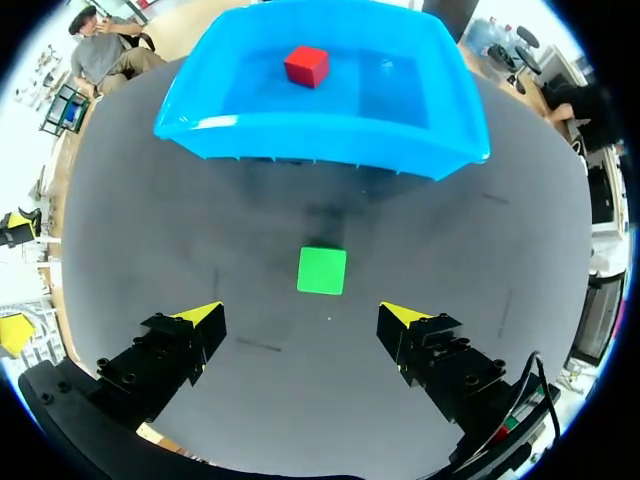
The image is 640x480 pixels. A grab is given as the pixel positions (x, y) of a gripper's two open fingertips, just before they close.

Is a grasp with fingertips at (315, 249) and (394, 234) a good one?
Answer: No

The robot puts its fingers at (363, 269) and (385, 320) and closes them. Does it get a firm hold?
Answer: No

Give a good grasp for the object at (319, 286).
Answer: [[287, 264], [356, 268]]

